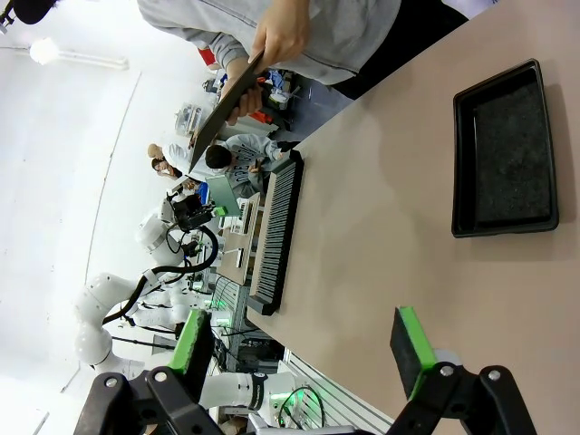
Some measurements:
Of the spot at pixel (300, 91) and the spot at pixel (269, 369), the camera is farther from the spot at pixel (300, 91).
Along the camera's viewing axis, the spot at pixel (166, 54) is 15.6 ft out.
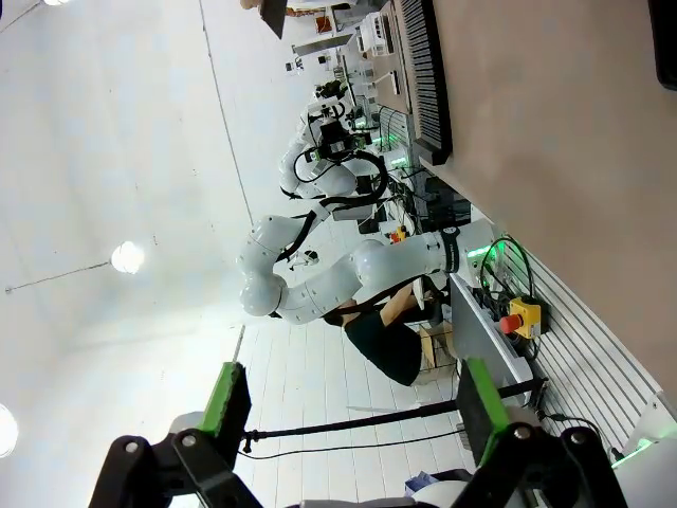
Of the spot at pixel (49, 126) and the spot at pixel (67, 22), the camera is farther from the spot at pixel (49, 126).
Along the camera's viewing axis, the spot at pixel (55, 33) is 12.3 ft out.
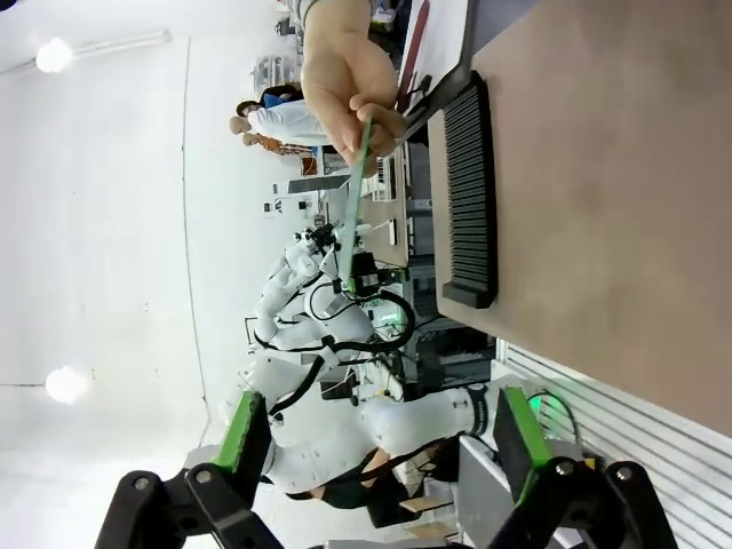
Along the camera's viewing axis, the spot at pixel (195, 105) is 15.8 ft out.
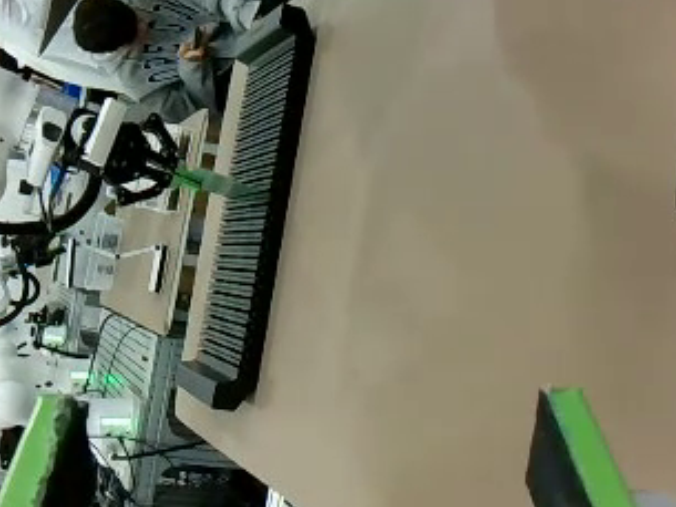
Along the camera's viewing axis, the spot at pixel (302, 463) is 2.5 ft out.
